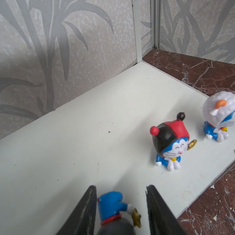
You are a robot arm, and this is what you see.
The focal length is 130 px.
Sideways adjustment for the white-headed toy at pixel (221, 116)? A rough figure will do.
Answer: Close to 8 cm right.
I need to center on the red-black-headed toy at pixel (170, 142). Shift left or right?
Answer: Right!
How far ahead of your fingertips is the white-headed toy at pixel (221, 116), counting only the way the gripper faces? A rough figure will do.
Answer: The white-headed toy at pixel (221, 116): 4 cm.
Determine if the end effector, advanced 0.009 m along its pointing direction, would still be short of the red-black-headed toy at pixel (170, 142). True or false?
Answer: True
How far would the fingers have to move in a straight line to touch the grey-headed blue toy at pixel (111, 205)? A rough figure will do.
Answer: Around 1 cm to the grey-headed blue toy at pixel (111, 205).
